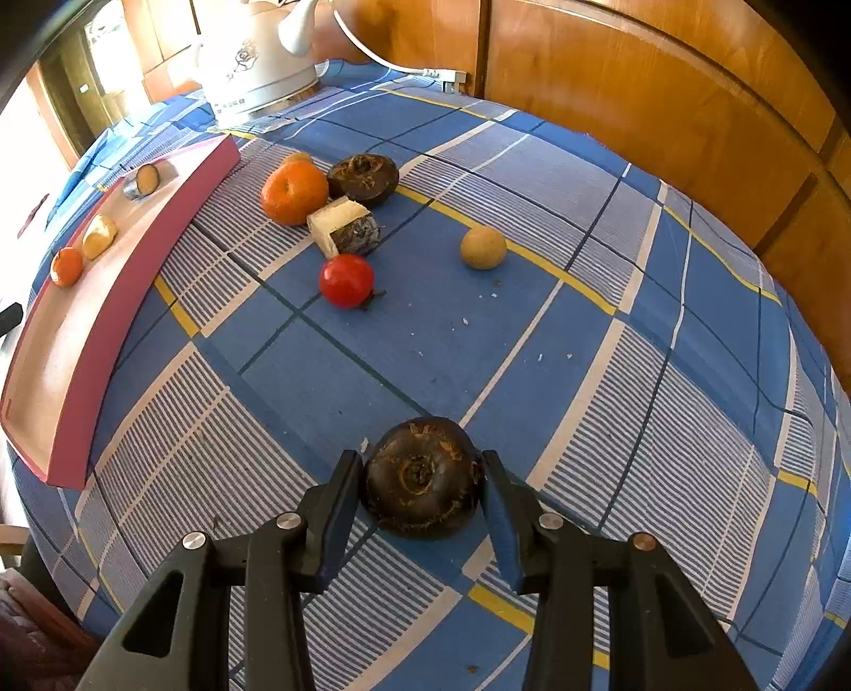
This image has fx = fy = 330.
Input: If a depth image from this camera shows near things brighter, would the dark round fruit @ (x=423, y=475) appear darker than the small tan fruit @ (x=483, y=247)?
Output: No.
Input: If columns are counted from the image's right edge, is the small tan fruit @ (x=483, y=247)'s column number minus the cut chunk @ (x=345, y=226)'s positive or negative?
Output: Negative.
